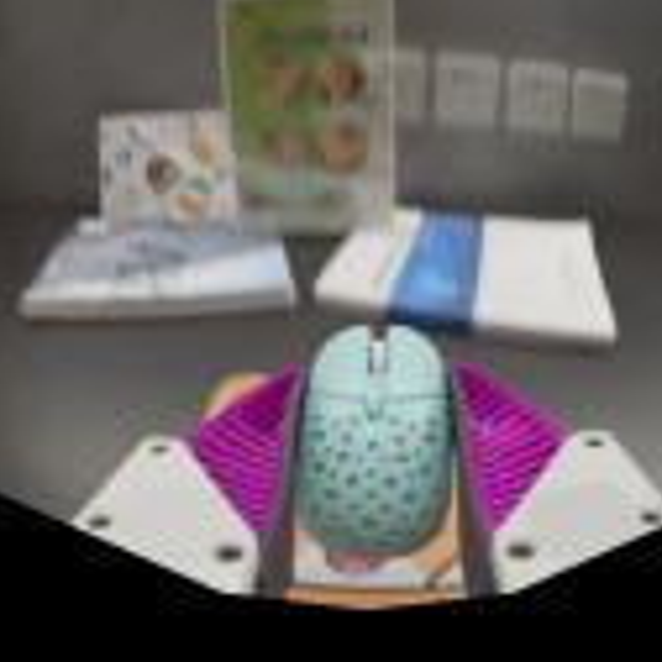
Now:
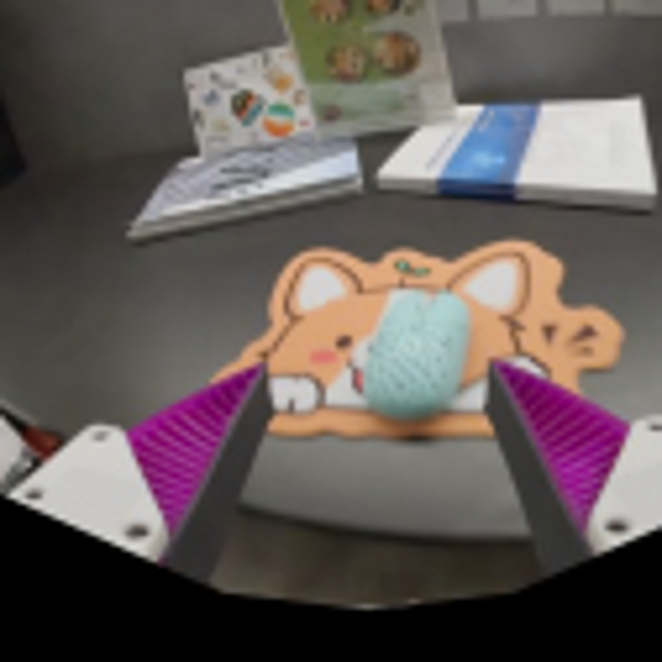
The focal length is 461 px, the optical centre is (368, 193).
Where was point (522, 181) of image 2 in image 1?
[480, 314]
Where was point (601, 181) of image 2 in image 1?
[562, 320]
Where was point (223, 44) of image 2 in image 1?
[147, 97]
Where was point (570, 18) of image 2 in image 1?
[526, 134]
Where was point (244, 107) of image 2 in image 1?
[158, 174]
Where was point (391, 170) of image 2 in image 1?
[331, 286]
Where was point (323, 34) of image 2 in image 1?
[265, 110]
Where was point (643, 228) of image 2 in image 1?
[604, 372]
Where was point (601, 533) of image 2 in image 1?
on the gripper
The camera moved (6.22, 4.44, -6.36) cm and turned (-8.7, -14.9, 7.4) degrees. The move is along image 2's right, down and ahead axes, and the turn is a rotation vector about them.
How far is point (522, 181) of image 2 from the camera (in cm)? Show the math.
Match in image 1: (480, 314)
Lens distortion: small
With the camera's turn undone = (480, 314) rotated by (8.7, 14.9, -7.4) degrees = (626, 226)
Parallax in x = 626 − 522 = 104 px
Pixels from centre = 626 − 368 = 258 px
Depth = (focal length × move right − pixels from centre × move ahead) / parallax = (461 × 6.22 − 258 × (-6.36)) / 104 = (2867.42 − (-1640.88)) / 104 = 4508.3 / 104 = 43.3 cm
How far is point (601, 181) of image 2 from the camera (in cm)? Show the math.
Match in image 1: (562, 320)
Lens distortion: too large to triangulate
Depth ≈ 40.7 cm
